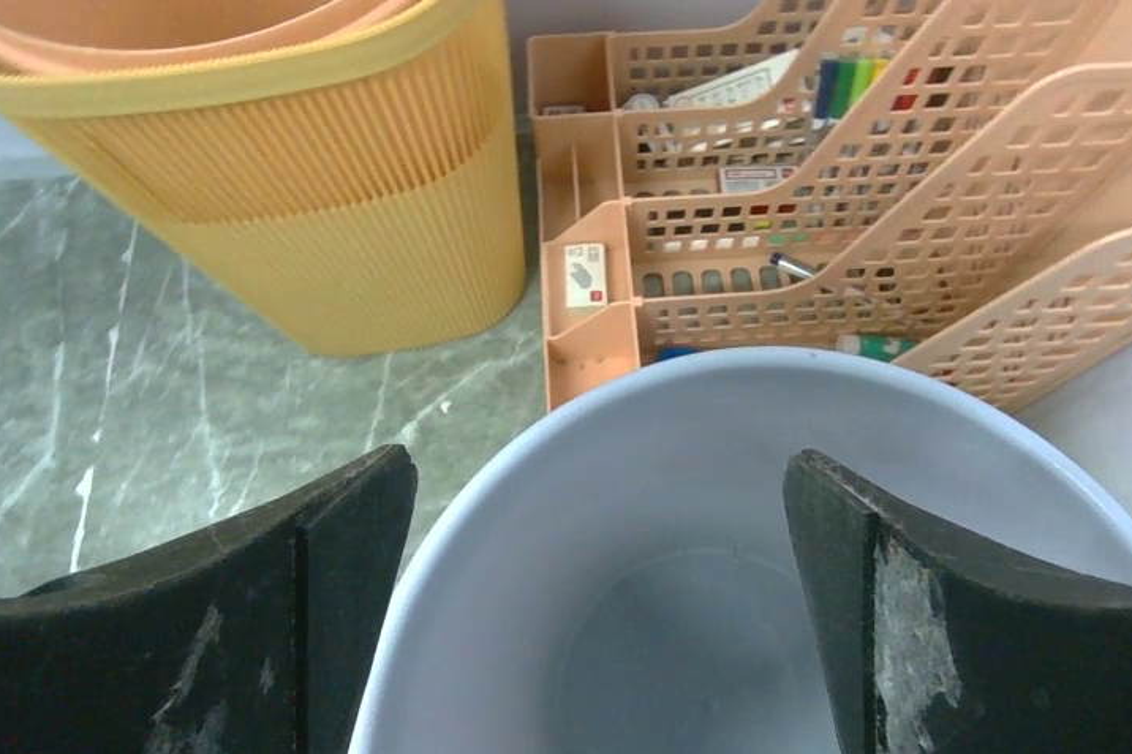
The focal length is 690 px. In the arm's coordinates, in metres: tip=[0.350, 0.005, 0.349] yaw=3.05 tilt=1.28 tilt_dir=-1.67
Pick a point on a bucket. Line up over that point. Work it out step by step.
Bucket: at (595, 636)
Where the gripper would land: (611, 602)
Error right in the picture ≈ -0.010 m
Error up in the picture ≈ -0.021 m
Picture right, in the arm's axes = (cos(yaw), sin(yaw)) = (cos(3.05), sin(3.05)) = (-0.996, 0.091)
Picture up, in the arm's axes = (-sin(yaw), cos(yaw)) = (-0.091, -0.996)
Move = error right * picture right + error up * picture up = -0.010 * (-0.996, 0.091) + (-0.021) * (-0.091, -0.996) = (0.012, 0.020) m
Goal = tip + move = (0.350, 0.005) + (0.012, 0.020) = (0.362, 0.025) m
Distance to move = sqrt(0.012^2 + 0.020^2) = 0.023 m
Lined up to begin with (within 0.02 m)? 0.023 >= 0.02, so no
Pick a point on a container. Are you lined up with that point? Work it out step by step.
Container: at (312, 162)
Where the gripper would land: (611, 602)
Error right in the picture ≈ -0.136 m
Error up in the picture ≈ 0.170 m
Picture right, in the arm's axes = (cos(yaw), sin(yaw)) = (cos(3.05), sin(3.05)) = (-0.996, 0.091)
Picture up, in the arm's axes = (-sin(yaw), cos(yaw)) = (-0.091, -0.996)
Move = error right * picture right + error up * picture up = -0.136 * (-0.996, 0.091) + 0.170 * (-0.091, -0.996) = (0.120, -0.182) m
Goal = tip + move = (0.350, 0.005) + (0.120, -0.182) = (0.470, -0.177) m
Distance to move = sqrt(0.120^2 + (-0.182)^2) = 0.218 m
Lined up (within 0.02 m)? 0.218 >= 0.02, so no
